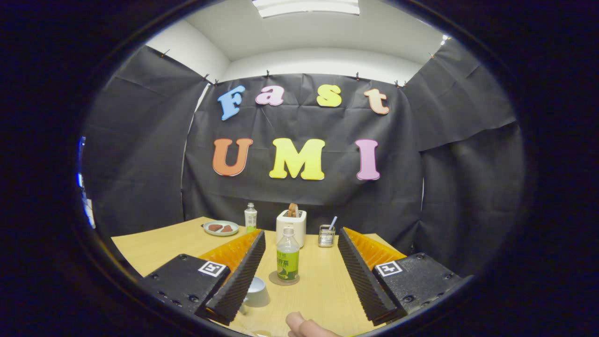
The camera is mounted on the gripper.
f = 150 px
Between point (256, 101) and point (300, 260), the nearer to the camera turns out to be point (300, 260).
Along the camera's viewing axis, point (290, 235) is 342 mm out.
Measured in 3D, the distance from point (426, 210) to point (300, 260) is 866 mm.
The camera sees point (426, 210) at a depth of 715 mm.
The distance between the lens and point (281, 208) is 862 mm.
Point (325, 265) lies at a distance from point (290, 128) of about 910 mm.
The depth of point (290, 128) is 966 mm.
The estimated depth of point (325, 265) from the camera is 435 mm.
